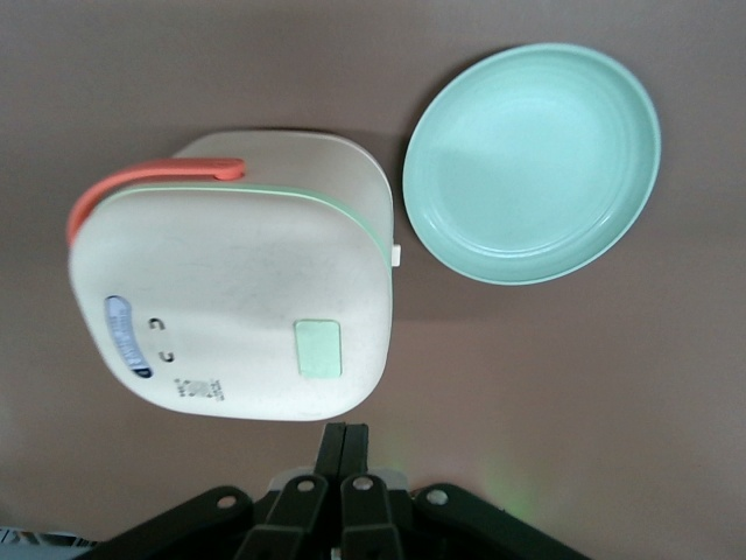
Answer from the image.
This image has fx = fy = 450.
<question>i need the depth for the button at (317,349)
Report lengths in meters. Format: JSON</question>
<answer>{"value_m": 0.258}</answer>
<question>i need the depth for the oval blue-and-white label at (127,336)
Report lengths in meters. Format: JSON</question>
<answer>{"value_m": 0.262}</answer>
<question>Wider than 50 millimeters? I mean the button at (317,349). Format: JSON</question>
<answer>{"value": false}</answer>
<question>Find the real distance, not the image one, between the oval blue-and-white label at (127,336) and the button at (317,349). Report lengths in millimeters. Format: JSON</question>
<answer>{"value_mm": 113}</answer>
